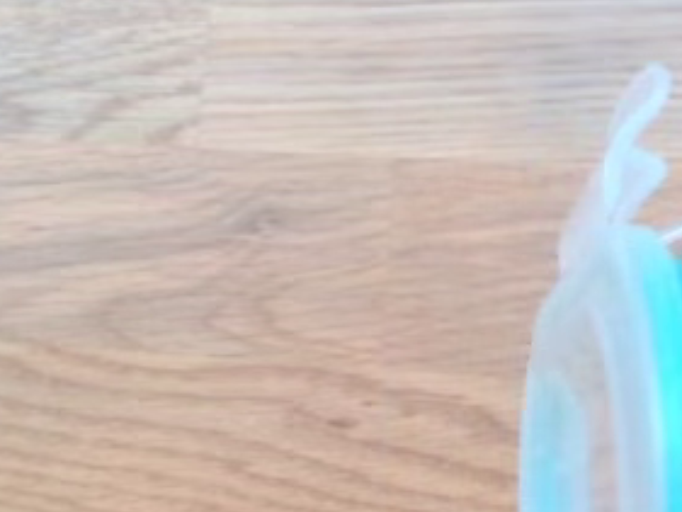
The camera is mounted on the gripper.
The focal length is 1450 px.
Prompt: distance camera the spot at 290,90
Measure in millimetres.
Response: I'd estimate 358 millimeters.

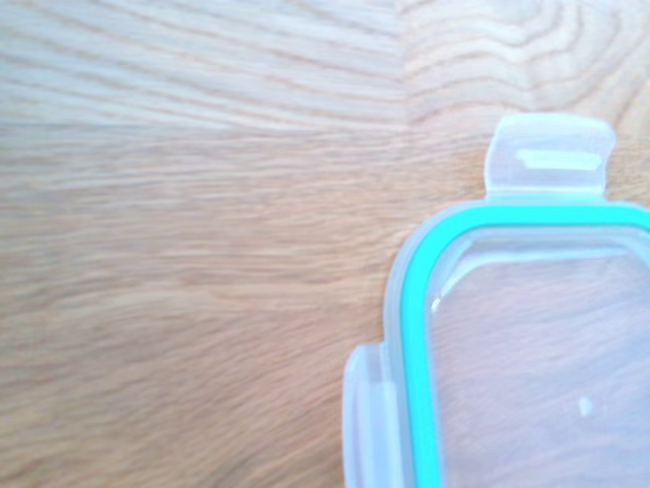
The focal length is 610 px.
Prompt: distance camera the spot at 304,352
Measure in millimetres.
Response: I'd estimate 165 millimeters.

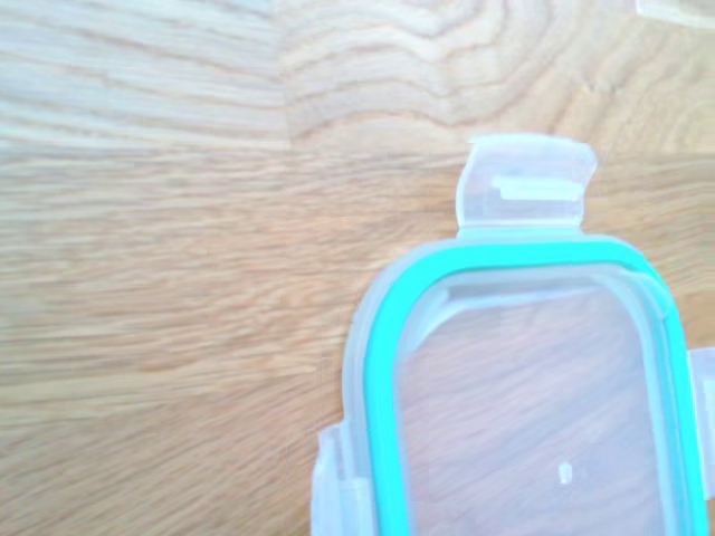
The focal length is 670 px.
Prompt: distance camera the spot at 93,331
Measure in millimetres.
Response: I'd estimate 125 millimeters.

